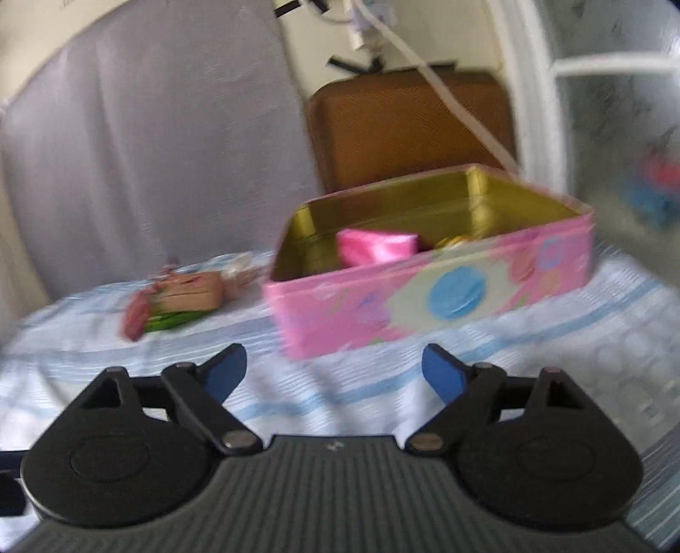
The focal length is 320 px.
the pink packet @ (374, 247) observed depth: 348 mm
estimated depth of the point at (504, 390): 78 mm
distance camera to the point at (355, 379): 233 mm
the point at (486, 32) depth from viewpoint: 393 mm
